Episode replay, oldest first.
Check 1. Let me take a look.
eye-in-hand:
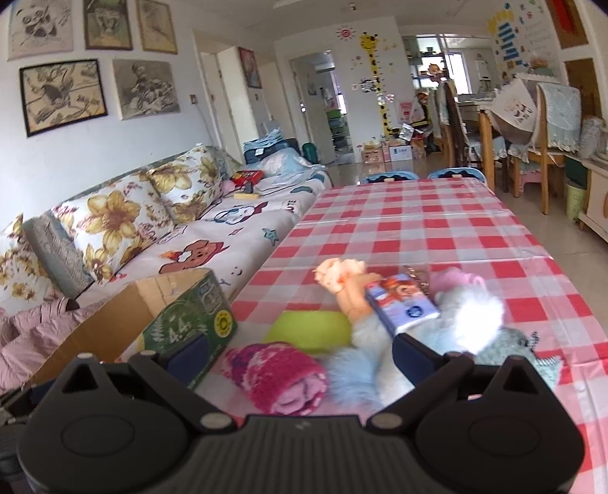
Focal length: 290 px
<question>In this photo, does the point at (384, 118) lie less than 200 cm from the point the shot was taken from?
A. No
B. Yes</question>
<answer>A</answer>
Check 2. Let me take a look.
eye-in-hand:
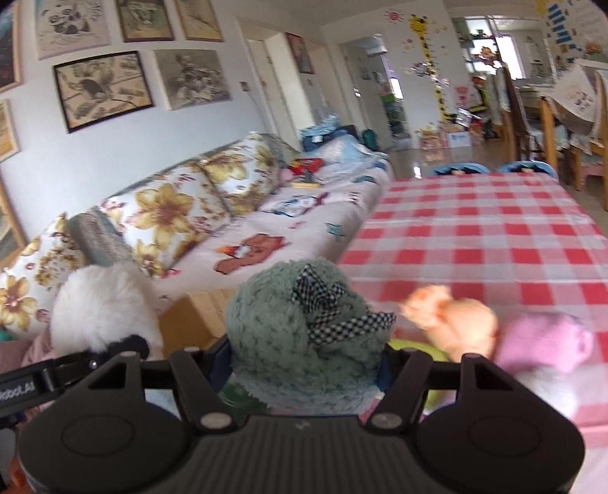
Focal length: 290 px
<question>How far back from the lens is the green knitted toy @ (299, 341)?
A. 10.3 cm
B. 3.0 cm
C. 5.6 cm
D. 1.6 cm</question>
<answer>A</answer>
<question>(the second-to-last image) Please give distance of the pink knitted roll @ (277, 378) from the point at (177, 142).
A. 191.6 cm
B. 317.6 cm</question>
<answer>A</answer>
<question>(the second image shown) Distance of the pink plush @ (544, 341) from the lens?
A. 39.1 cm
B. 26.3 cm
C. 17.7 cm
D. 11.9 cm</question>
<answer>C</answer>
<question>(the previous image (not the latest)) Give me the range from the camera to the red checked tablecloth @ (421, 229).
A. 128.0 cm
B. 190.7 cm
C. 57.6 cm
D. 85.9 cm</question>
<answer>C</answer>
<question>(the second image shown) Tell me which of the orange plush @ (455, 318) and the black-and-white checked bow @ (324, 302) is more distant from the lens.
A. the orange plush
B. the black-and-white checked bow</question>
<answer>A</answer>
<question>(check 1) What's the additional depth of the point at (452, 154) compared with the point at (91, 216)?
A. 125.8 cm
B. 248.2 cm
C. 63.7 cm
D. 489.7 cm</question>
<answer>A</answer>
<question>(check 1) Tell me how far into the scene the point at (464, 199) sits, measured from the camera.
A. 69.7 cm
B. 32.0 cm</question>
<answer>A</answer>
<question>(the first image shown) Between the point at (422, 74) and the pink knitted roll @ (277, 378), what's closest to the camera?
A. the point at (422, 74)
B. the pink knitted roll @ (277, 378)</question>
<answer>B</answer>
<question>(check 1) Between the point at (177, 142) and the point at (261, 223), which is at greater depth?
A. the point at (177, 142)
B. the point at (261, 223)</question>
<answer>A</answer>
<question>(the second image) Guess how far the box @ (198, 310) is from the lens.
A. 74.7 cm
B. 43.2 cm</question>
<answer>B</answer>
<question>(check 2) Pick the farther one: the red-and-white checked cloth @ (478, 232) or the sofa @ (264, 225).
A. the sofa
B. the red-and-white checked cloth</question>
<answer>A</answer>
